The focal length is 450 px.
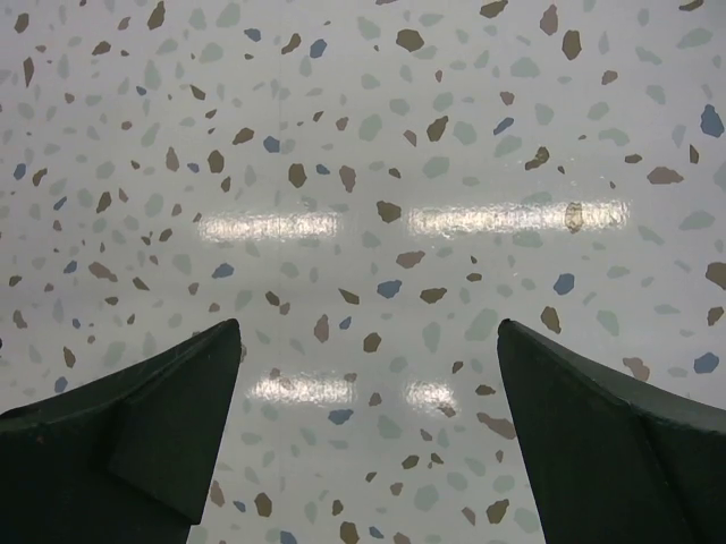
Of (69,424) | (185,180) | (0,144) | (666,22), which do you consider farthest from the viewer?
(0,144)

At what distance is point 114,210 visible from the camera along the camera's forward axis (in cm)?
37.8

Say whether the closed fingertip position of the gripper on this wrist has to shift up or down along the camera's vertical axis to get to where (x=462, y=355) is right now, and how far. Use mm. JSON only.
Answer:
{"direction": "down", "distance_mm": 36}

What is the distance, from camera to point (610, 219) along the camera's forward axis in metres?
0.298

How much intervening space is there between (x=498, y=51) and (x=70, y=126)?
363 mm

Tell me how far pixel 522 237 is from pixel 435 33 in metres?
0.162

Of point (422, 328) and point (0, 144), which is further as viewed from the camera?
point (0, 144)

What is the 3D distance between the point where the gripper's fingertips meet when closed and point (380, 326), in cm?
18.1

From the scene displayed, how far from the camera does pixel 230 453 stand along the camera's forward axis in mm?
353

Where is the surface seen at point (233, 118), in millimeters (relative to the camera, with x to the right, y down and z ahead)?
(-111, -129, 355)

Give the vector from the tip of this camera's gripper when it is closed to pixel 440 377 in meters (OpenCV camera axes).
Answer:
(0.051, 0.053, 0.171)

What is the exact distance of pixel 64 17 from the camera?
390 millimetres

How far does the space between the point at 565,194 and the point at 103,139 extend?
0.377 m

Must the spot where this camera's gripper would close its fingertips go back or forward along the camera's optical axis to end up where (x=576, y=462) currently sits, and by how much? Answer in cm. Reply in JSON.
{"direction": "back", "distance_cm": 5.6}

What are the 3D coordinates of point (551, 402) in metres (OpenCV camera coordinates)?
(0.043, 0.030, 0.106)

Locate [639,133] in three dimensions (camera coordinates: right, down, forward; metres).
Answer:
(0.178, -0.097, 0.294)

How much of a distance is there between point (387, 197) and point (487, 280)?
9.4 centimetres

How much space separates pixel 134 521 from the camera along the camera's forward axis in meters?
0.084

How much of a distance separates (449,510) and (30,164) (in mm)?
459

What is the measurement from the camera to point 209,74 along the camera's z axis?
36.0 cm

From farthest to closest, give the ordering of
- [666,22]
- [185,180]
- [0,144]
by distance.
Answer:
1. [0,144]
2. [185,180]
3. [666,22]

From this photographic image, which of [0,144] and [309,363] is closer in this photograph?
[309,363]

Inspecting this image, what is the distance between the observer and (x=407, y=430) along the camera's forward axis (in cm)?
32.4

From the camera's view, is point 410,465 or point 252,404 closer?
point 410,465

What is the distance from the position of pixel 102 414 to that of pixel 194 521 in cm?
5.5

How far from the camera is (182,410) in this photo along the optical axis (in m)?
0.104

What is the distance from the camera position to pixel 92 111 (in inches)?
15.09
